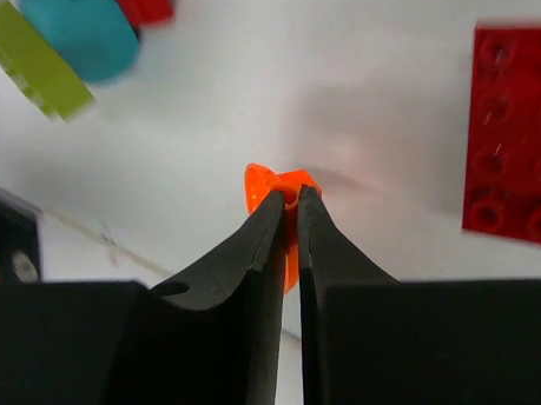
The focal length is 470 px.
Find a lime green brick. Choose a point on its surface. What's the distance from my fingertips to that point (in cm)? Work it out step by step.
Where the fingertips would meet: pixel (293, 197), depth ≈ 14.9 cm
Lime green brick: pixel (44, 78), depth ≈ 21.4 cm
Forward = object depth - fingertip depth = 21.4 - 14.9 = 6.5 cm
Right of the fingertips ≈ -11.8 cm
Down from the fingertips ≈ -4.7 cm
Total distance = sqrt(forward^2 + right^2 + down^2) = sqrt(6.5^2 + (-11.8)^2 + (-4.7)^2) = 14.3 cm
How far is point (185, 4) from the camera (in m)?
0.240
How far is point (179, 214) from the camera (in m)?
0.270
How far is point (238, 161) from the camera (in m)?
0.239
